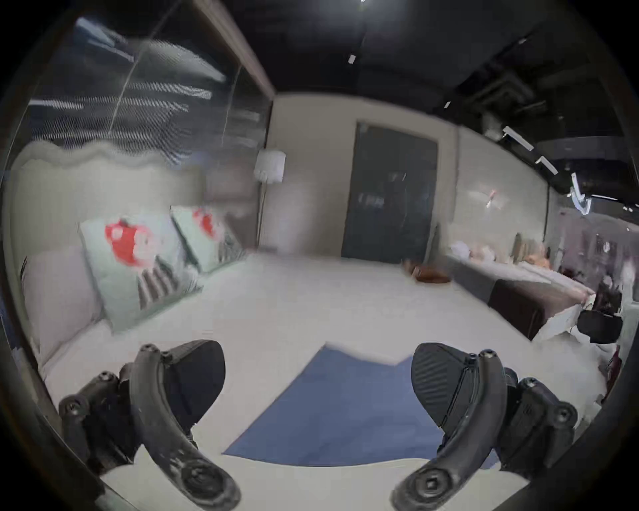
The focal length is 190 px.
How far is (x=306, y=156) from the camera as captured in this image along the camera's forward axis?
8.740 ft

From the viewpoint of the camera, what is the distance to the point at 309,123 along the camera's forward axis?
253.1 centimetres

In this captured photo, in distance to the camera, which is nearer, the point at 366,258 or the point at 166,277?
the point at 166,277

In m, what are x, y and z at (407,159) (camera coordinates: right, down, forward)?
(1.398, -1.529, 2.585)

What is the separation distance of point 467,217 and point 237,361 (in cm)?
378.2

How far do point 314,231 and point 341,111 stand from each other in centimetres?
201.2

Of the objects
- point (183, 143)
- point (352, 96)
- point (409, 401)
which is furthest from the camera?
point (352, 96)

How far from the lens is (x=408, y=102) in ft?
7.093

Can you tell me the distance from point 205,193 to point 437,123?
361.6 cm

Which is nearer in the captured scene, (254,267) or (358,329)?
(358,329)

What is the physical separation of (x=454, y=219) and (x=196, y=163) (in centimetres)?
369.3

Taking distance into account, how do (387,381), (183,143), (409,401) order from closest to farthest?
(409,401)
(387,381)
(183,143)

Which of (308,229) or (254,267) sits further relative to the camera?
(308,229)

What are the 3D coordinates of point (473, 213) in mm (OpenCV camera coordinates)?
(2781, -761, 2663)

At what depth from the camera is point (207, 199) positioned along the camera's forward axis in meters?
1.513

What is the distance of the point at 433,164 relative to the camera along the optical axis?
2557 millimetres

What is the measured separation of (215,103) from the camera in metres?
1.207

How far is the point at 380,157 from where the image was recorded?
261.2 cm

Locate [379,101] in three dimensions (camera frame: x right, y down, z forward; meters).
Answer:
(0.973, -2.519, 2.337)

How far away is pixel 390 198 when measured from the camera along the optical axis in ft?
9.070

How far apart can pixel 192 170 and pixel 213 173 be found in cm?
41.0

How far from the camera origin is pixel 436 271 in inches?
42.39

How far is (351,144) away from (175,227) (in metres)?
2.675
